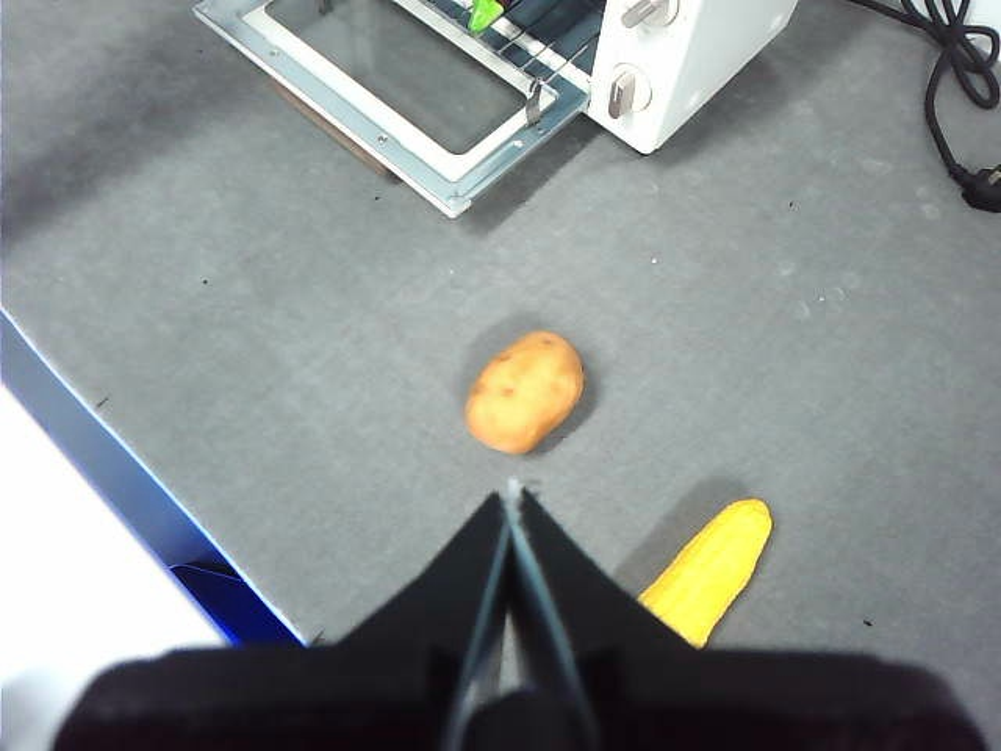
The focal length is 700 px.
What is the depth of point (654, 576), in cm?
45.8
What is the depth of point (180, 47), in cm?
60.9
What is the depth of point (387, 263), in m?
0.539
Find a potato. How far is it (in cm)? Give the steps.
Position in the image: (529, 387)
Opposite edges: (479, 438), (571, 346)
Span in the image = √((571 - 479)² + (438 - 346)²) = 130 px
Actual span ≈ 8.7 cm
Distance from the camera = focal length · actual span / span in the image = 700 · 8.7 / 130 = 46.8 cm
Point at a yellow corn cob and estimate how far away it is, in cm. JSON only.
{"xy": [704, 579], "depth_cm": 41.8}
